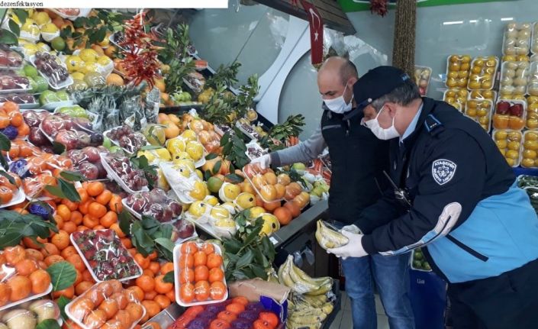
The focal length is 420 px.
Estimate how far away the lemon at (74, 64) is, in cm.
338.1
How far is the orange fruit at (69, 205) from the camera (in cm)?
206.4
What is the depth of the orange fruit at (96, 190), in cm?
216.8
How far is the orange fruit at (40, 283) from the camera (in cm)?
153.3
